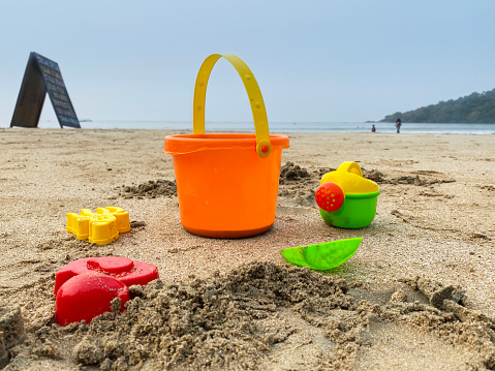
Compare the yellow watering can top with the green plastic spade: which one is closer to the camera? Answer in a sentence. -> Looking at the yellow watering can top and the green plastic spade, what sits nearer the lens is the green plastic spade.
Compare the spot at pixel column 343, row 188 with the spot at pixel column 41, row 308: which one is closer to the camera? Answer in a sentence. -> Looking at the spot at pixel column 343, row 188 and the spot at pixel column 41, row 308, what sits nearer the lens is the spot at pixel column 41, row 308.
Compare the plastic beach toy at pixel column 226, row 167 with the spot at pixel column 384, row 294: which one is closer to the camera? Answer in a sentence. -> Looking at the plastic beach toy at pixel column 226, row 167 and the spot at pixel column 384, row 294, what sits nearer the lens is the spot at pixel column 384, row 294.
Are the camera and the yellow sand mould separated by more than 200 centimetres? Return a boolean. -> false
Find the real distance, not the image one, between the green plastic spade at pixel column 322, row 253 and the yellow sand mould at pixel column 98, row 224. Measure in centimeters. Answer in a sentence. -> The distance of the green plastic spade at pixel column 322, row 253 from the yellow sand mould at pixel column 98, row 224 is about 30.4 centimetres.
How far does the camera sit from the spot at pixel column 222, row 233, in centimeters? Answer in a sentence. -> The spot at pixel column 222, row 233 has a depth from the camera of 79.9 centimetres.
